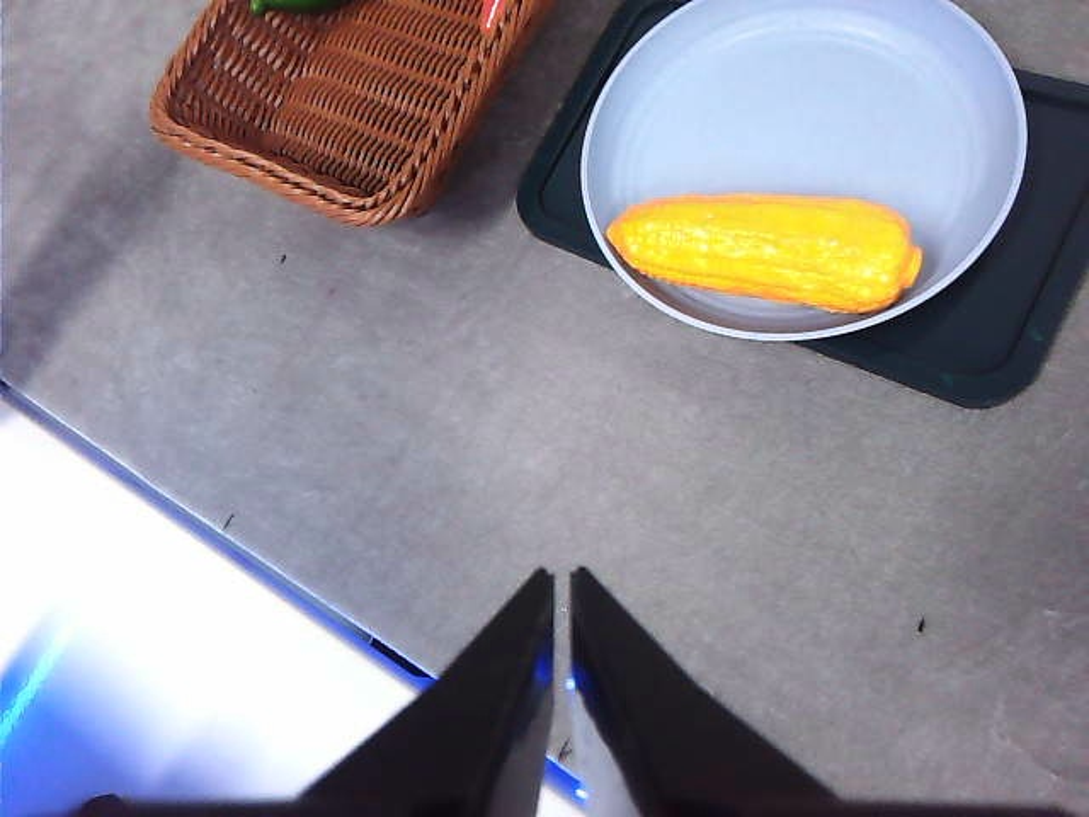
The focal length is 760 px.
the corn length estimate:
0.137m
the corn physical width:
0.045m
Euclidean distance the corn at (829, 254) to the black tray at (974, 344):
0.082m
closer: the plate or the corn:
the corn
